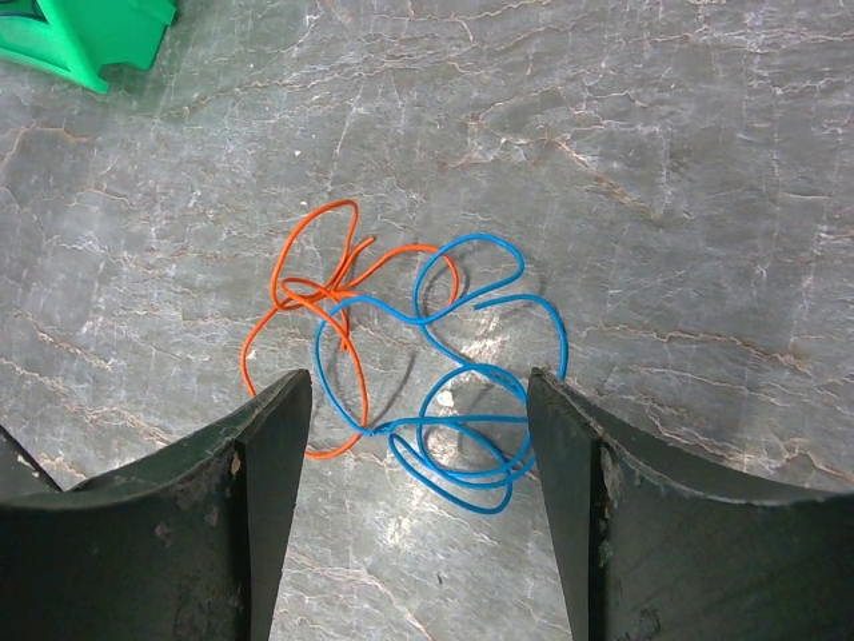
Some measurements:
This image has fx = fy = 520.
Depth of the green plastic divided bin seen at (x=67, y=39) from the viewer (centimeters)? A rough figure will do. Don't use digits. Twenty-five centimetres.
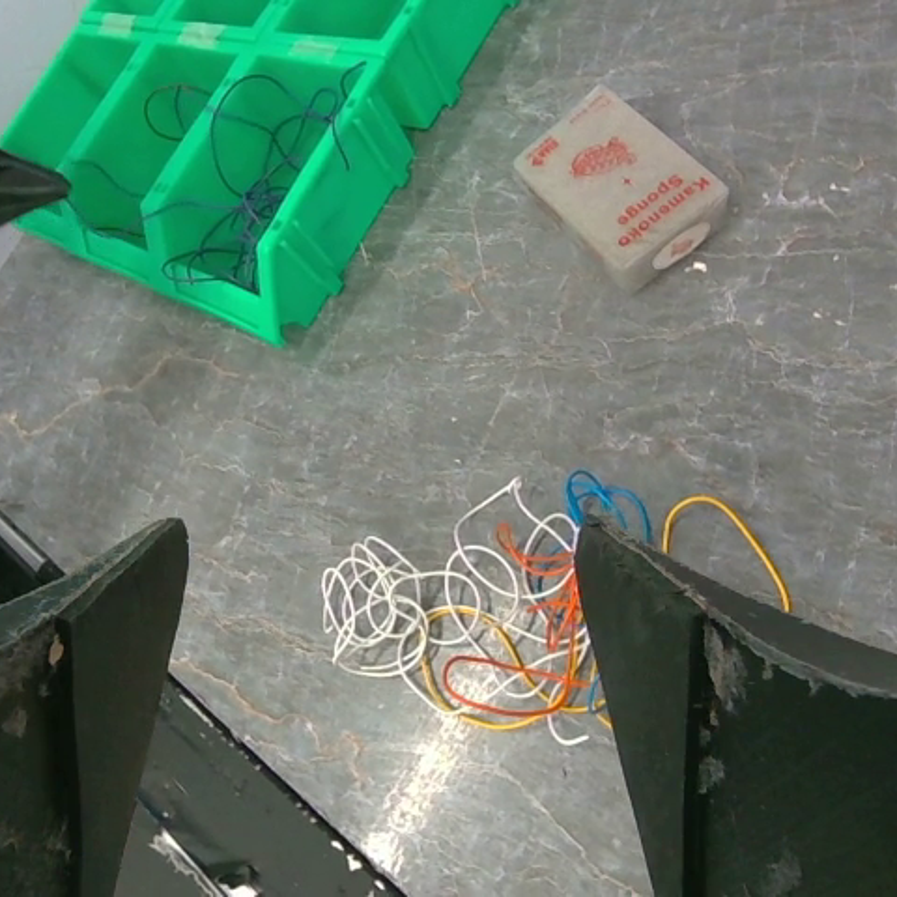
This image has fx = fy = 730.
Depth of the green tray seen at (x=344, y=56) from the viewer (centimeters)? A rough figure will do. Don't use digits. Forty-five centimetres.
